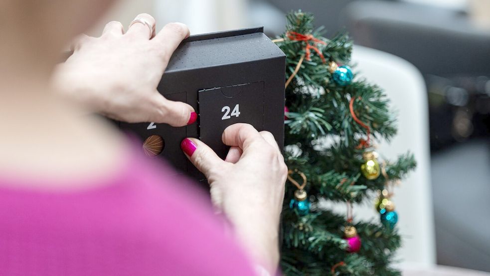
Which object has the greater depth, the black cardboard box or the surface at (121, 191)?
A. the surface at (121, 191) B. the black cardboard box
Answer: B
Of the red ribbon bow and the surface at (155, 56), which lies nearer to the camera?
A. the surface at (155, 56) B. the red ribbon bow
Answer: A
What's the distance to the red cord at pixel (359, 121) from the camera position?
A. 88 cm B. 194 cm
Answer: A
How far does the camera sit from the surface at (32, 9)?
A. 28 cm B. 130 cm C. 61 cm D. 279 cm
Answer: C
Would you say the surface at (169, 102) lies more than 100 cm from where the camera is?
A. Yes B. No
Answer: B
